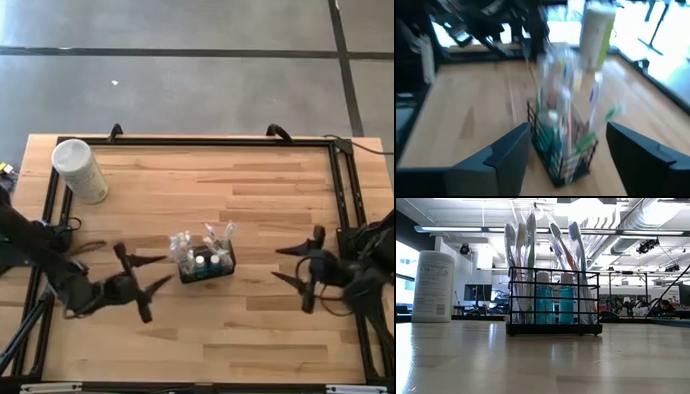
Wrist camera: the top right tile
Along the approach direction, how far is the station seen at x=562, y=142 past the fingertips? 13.5 centimetres.
